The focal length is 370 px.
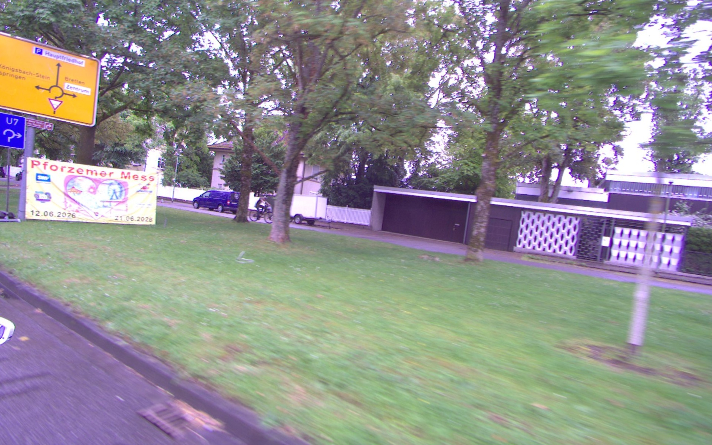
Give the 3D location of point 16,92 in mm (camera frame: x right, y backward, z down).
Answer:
(-9836, -10549, -3877)

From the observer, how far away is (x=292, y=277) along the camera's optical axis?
6965 millimetres

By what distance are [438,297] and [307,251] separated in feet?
17.5

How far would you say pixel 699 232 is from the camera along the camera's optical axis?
1974cm

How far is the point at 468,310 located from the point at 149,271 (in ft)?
17.7

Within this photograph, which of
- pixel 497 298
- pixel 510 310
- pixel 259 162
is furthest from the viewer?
pixel 259 162

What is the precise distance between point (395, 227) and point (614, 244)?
14.7 meters

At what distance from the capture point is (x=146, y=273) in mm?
6188

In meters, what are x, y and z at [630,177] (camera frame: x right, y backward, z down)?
(19.47, -26.08, -3.79)

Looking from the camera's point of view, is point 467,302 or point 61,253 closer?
point 467,302

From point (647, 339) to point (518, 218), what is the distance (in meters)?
20.1

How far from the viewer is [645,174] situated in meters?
25.7

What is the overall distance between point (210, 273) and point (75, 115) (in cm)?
865

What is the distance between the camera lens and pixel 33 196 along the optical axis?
22.1 metres

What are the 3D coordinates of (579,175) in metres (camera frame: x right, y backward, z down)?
(16.96, -28.00, -4.17)

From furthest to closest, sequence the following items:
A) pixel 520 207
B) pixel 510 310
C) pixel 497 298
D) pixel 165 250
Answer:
1. pixel 520 207
2. pixel 165 250
3. pixel 497 298
4. pixel 510 310

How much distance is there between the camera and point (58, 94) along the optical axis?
11036 mm

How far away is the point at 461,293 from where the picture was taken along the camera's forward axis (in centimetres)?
720

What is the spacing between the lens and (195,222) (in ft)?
53.1

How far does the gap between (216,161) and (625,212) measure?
43.9m

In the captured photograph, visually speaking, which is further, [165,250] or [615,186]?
[615,186]

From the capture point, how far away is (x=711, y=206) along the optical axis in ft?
78.9

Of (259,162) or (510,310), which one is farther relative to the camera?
(259,162)
